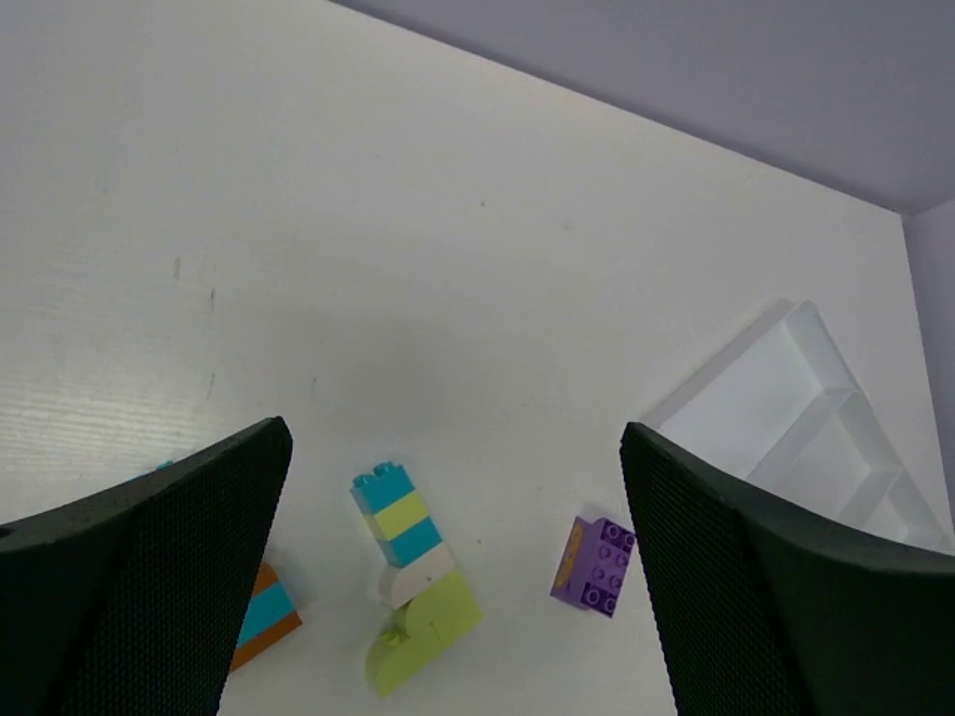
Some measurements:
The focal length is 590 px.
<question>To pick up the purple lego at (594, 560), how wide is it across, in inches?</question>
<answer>1.8 inches or so.</answer>
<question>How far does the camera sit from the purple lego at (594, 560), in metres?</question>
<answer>0.419 metres, roughly.</answer>
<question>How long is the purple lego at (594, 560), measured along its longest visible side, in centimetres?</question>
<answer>My estimate is 6.4 centimetres.</answer>
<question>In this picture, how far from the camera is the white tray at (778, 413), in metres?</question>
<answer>Around 0.577 metres.</answer>
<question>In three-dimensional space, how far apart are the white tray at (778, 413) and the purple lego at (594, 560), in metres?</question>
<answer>roughly 0.282 metres</answer>
